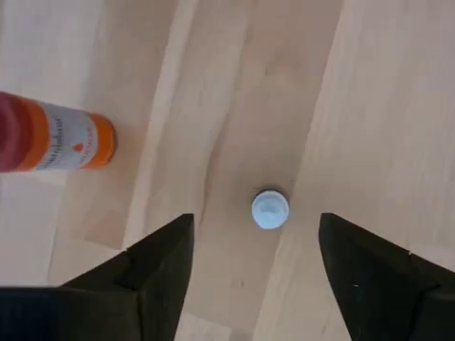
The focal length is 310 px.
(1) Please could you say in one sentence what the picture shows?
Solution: The picture shows a black gripper above a light wooden surface holding a small round whitish object and a labelled orange bottle.
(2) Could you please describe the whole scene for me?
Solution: A pale wooden surface is seen from above, with a small round whitish object standing on it between two black gripper fingers. At the left edge lies a red and orange bottle with a white label.
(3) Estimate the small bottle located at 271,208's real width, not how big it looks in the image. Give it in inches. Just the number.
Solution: 0.8
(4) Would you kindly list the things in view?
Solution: Orange bottle, small round whitish object, black gripper fingers, wooden surface
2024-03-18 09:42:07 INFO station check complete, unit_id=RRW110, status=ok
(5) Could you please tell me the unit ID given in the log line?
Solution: The unit ID is RRW110.
